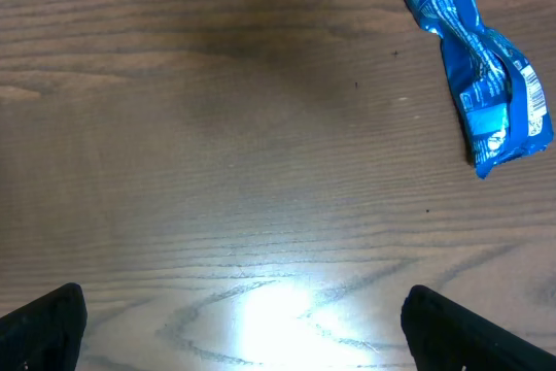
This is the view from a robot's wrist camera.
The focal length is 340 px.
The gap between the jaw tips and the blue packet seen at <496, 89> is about 26 cm.
